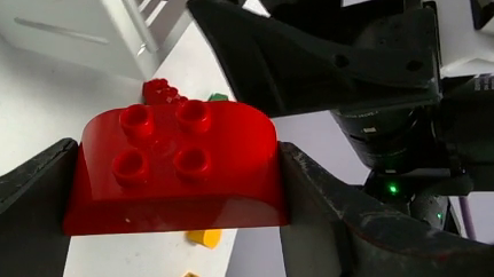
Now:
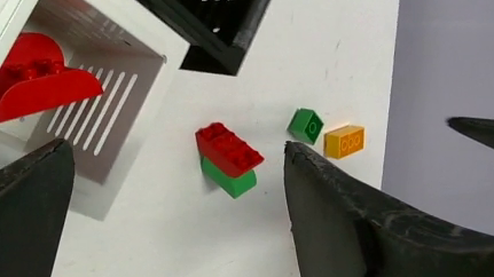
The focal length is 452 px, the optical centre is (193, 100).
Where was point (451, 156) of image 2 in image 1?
hidden
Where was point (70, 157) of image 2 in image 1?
on the gripper
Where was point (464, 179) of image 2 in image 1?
hidden
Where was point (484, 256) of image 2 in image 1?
on the gripper
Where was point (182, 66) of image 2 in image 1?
out of view
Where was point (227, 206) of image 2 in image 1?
hidden
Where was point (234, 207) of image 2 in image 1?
hidden
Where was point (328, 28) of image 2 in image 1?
hidden
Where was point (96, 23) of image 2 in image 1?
out of view
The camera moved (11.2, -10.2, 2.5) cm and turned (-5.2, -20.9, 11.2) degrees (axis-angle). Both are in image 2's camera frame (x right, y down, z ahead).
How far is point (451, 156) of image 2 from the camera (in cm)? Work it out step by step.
Match in image 1: hidden, so can't triangulate
Estimated depth ≈ 69.9 cm
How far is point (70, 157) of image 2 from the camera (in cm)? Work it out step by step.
Match in image 1: it moves with the camera, so can't triangulate
Estimated depth ≈ 14.6 cm
